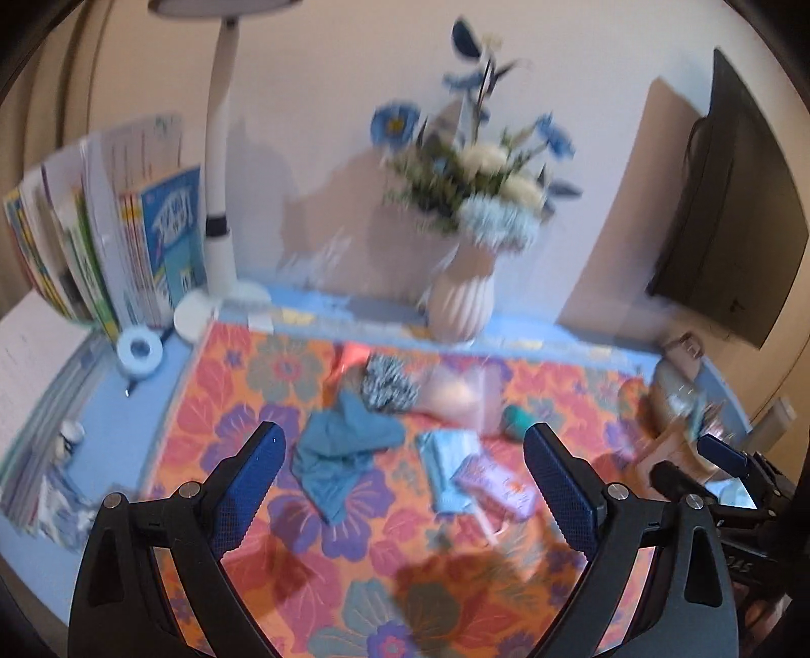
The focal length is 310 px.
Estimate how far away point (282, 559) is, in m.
0.189
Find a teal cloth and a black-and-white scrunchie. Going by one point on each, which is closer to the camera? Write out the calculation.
Teal cloth: pixel (339, 451), depth ≈ 26.1 cm
Black-and-white scrunchie: pixel (388, 387), depth ≈ 30.4 cm
Compare the depths: 26.1 < 30.4
Answer: teal cloth
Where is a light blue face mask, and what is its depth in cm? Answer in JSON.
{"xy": [446, 466], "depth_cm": 27.6}
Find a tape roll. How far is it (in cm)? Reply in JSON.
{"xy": [139, 350], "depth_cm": 28.7}
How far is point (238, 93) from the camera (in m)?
0.284
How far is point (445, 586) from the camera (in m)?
0.195
